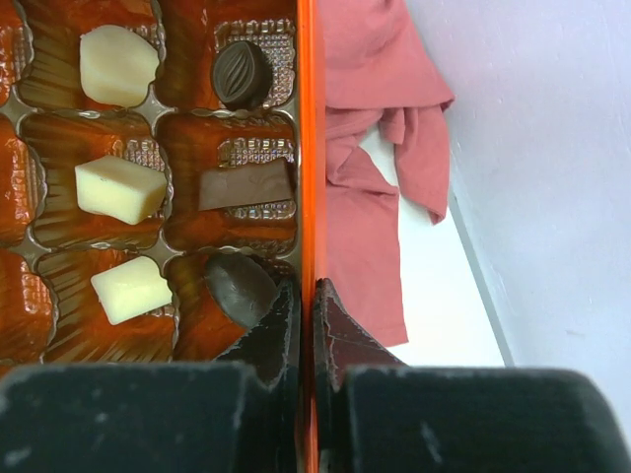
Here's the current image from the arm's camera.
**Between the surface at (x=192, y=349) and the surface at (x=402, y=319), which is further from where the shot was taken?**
the surface at (x=402, y=319)

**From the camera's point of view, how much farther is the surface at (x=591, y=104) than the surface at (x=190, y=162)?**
21.0 centimetres

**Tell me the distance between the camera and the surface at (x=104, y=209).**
15.5 centimetres

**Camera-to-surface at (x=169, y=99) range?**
16.0 centimetres

